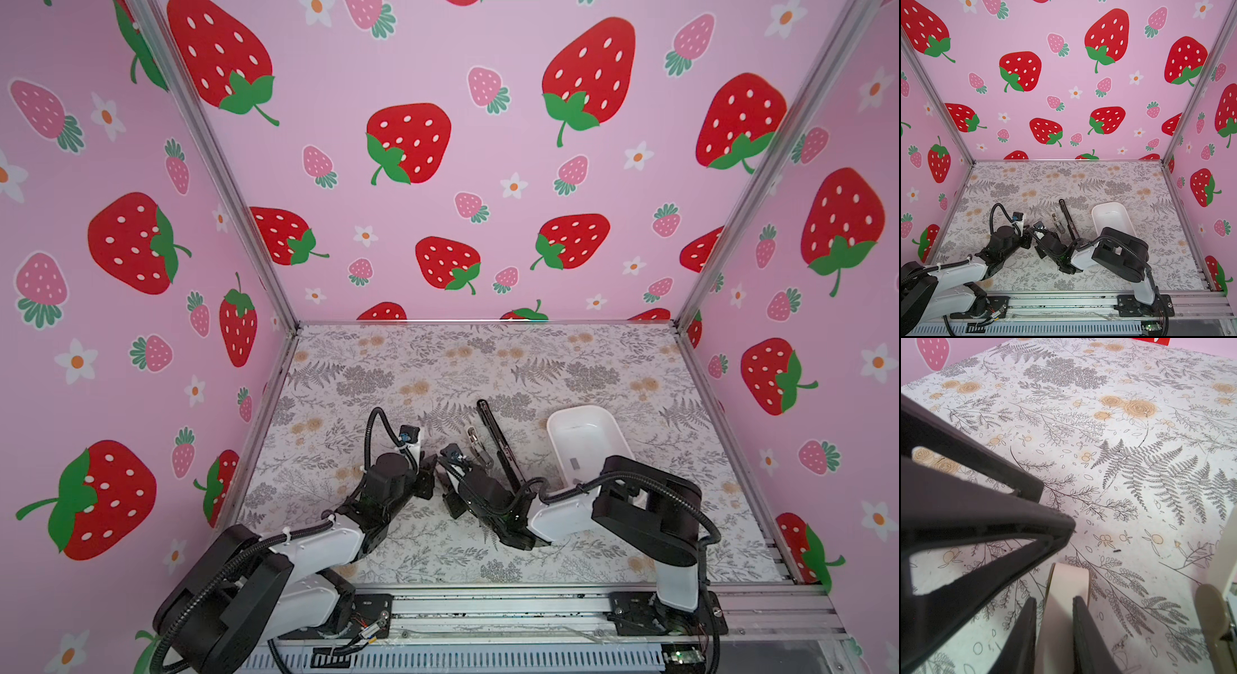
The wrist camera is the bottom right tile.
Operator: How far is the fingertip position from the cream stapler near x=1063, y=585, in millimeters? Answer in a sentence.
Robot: The cream stapler near x=1063, y=585 sits 12 mm from the gripper's fingertips.
